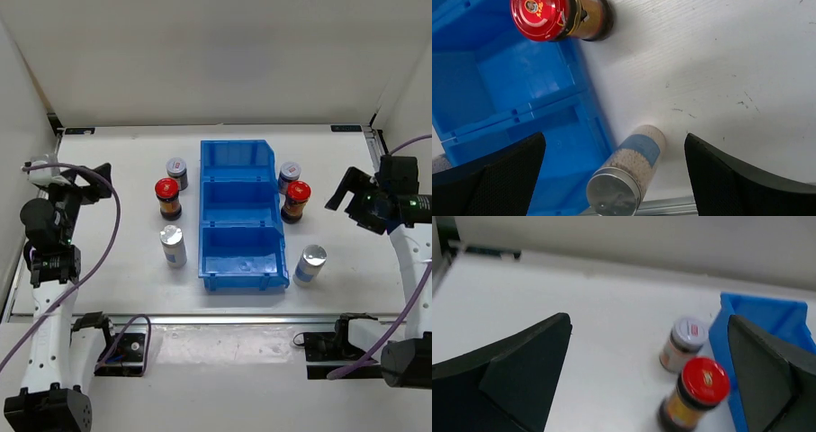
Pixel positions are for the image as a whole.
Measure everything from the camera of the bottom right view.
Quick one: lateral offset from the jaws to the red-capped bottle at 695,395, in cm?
5.2 cm right, roughly.

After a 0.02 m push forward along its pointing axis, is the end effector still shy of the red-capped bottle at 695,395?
yes

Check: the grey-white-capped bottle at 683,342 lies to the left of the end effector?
no

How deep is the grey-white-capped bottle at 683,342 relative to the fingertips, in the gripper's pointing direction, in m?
0.145 m or so.

